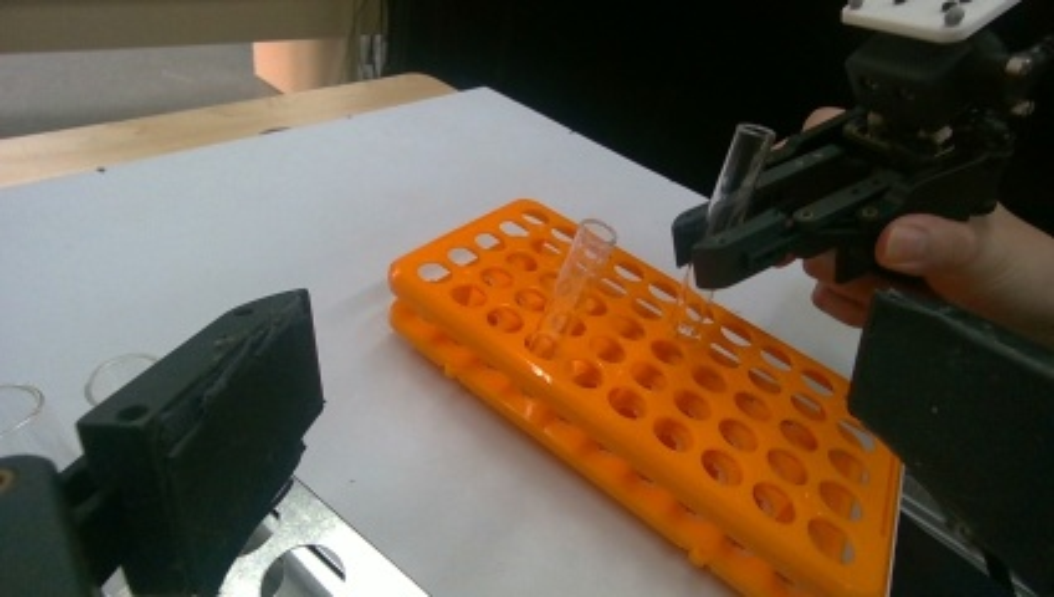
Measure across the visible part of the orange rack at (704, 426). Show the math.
Real size ~ 24.2 cm
Edge pixels: (411, 252), (891, 545)
Size in pixels = sqrt((891 - 411)**2 + (545 - 252)**2) = 562 px
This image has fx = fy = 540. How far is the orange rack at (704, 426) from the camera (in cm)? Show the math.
Distance from the camera = focal length * real size / size in pixels = 540 * 24.2 / 562 = 23.3 cm
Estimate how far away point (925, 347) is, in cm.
7.5
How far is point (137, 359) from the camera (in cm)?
10.3
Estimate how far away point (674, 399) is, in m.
0.243
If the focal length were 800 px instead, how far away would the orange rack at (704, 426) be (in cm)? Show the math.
Distance from the camera = focal length * real size / size in pixels = 800 * 24.2 / 562 = 34.4 cm
